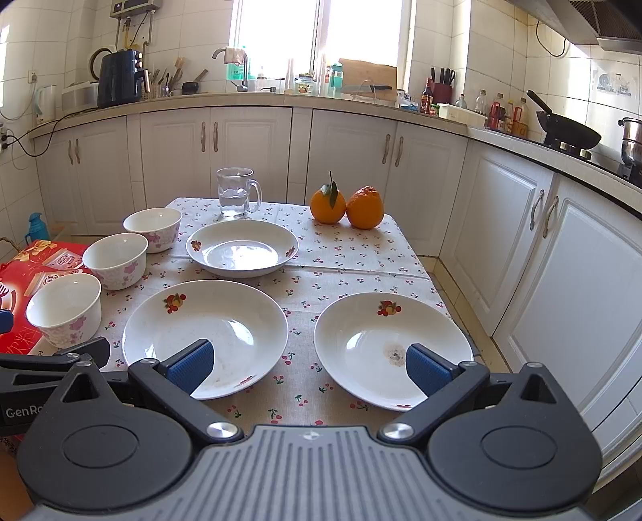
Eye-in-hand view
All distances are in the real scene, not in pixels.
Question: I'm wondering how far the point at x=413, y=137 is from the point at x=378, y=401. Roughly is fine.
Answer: 1.27m

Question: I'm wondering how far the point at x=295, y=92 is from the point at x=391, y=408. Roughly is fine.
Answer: 1.63m

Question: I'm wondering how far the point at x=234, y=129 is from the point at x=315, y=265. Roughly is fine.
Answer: 1.01m

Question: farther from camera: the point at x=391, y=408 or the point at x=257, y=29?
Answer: The point at x=257, y=29

